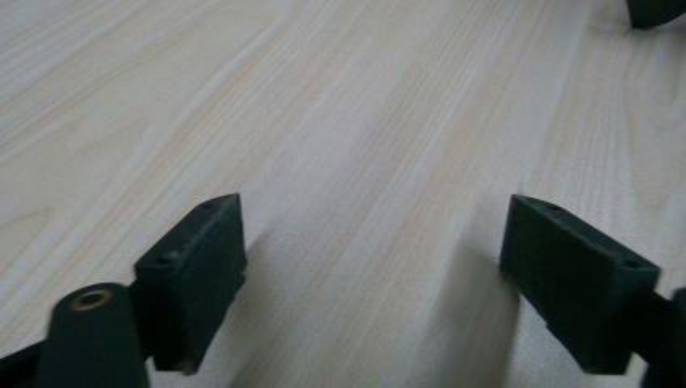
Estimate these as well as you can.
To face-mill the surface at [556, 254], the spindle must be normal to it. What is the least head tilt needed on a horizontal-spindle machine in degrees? 8°
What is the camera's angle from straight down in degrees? 28°
